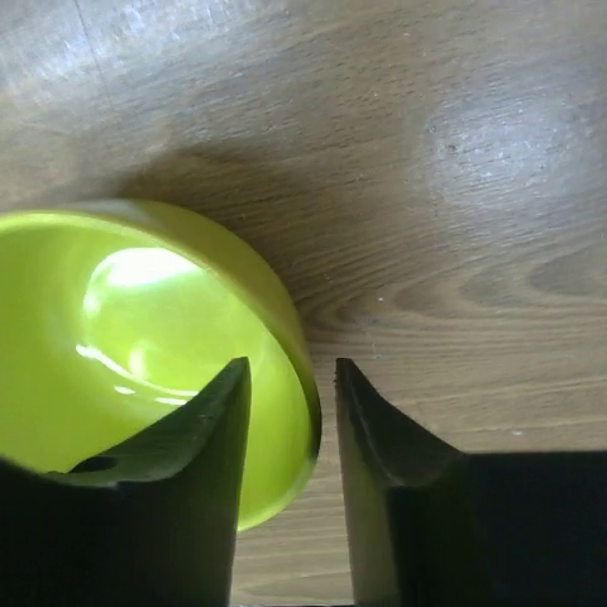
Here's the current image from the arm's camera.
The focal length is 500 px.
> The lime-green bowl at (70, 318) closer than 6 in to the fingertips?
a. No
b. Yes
b
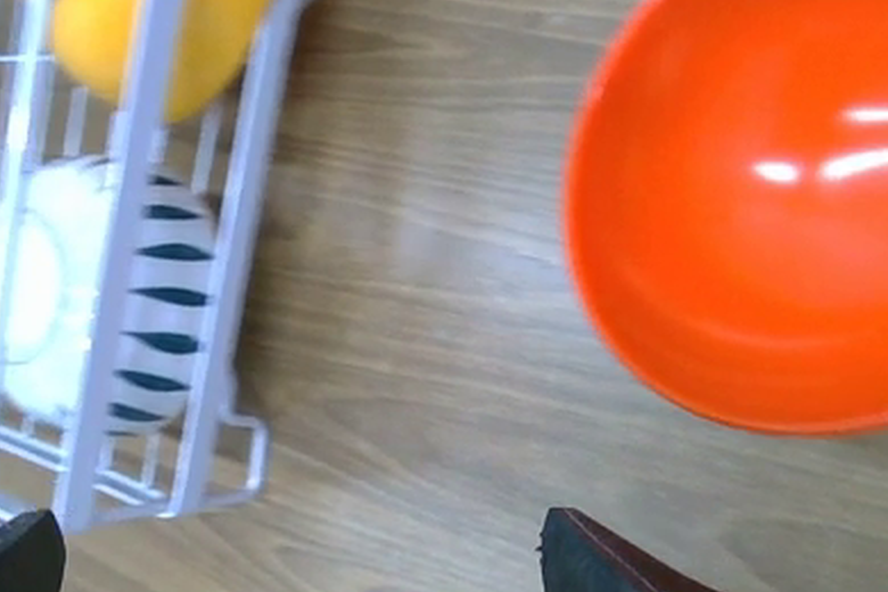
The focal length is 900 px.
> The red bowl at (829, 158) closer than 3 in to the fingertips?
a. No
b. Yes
a
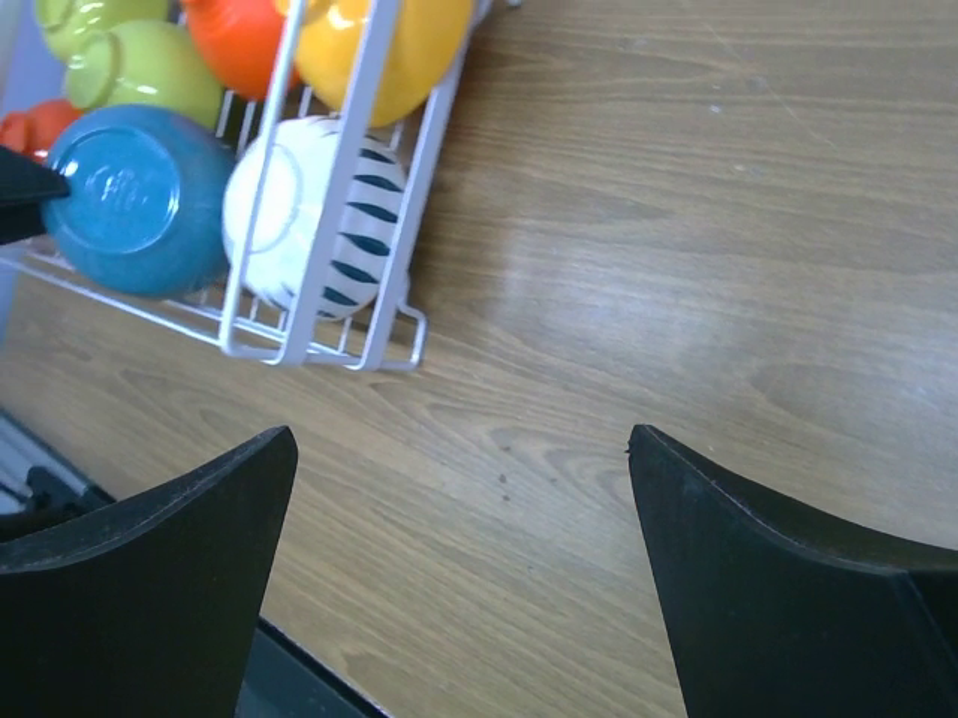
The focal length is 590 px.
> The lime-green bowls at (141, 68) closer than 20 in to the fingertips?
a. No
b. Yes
b
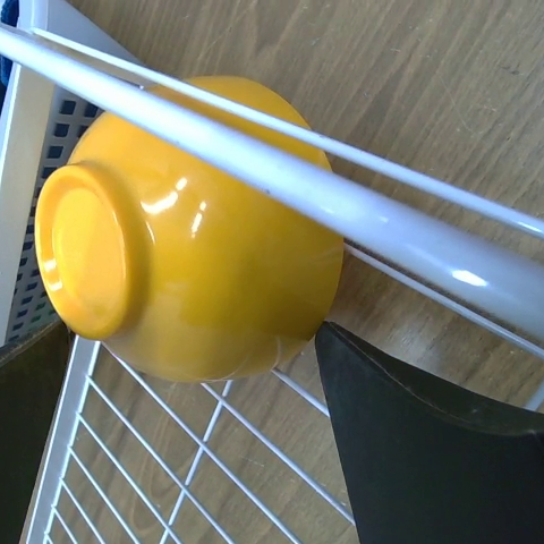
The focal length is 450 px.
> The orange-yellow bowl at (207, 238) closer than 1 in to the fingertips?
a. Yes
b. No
b
